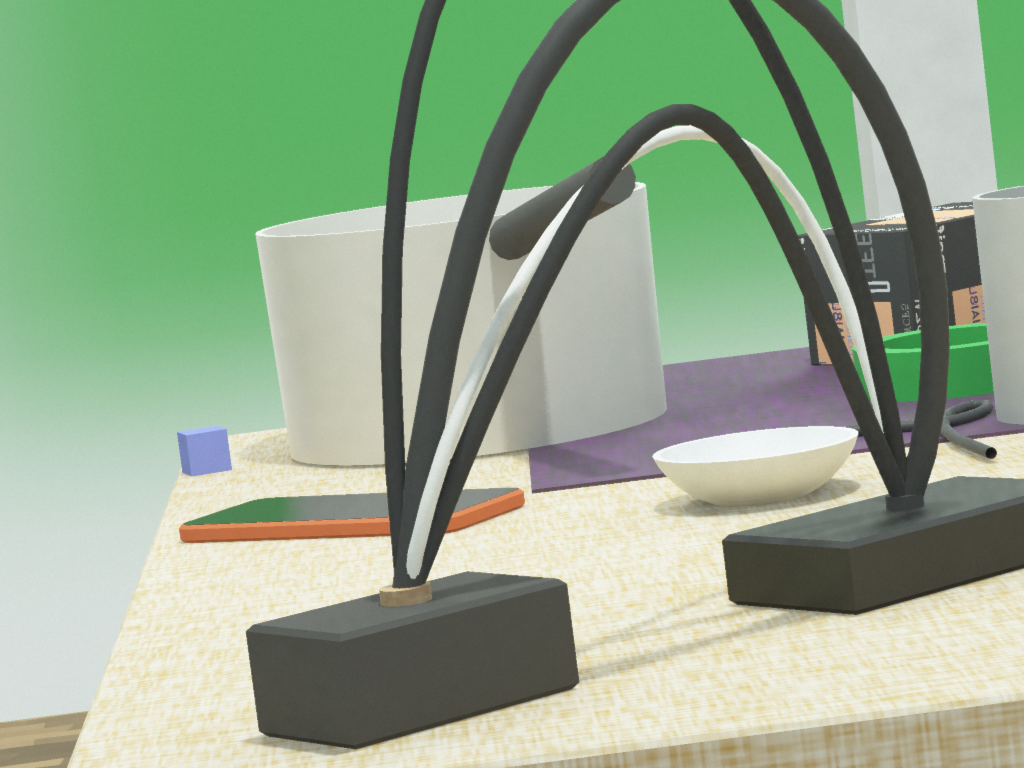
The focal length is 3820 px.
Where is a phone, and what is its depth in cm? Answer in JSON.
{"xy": [334, 516], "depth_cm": 166.6}
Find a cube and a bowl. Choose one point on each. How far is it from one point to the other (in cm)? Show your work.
Cube: at (204, 451), depth ≈ 193.3 cm
Bowl: at (758, 478), depth ≈ 157.9 cm
Offset across the image ≈ 25.8 cm
Depth offset = 193.3 - 157.9 = 35.4 cm
Distance = √(offset across the image² + depth offset²) = √(25.8² + 35.4²) = 43.8 cm
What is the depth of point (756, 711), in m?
1.181
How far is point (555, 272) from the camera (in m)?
1.249
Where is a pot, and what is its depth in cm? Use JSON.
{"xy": [561, 363], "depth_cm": 186.5}
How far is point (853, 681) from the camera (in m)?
1.208
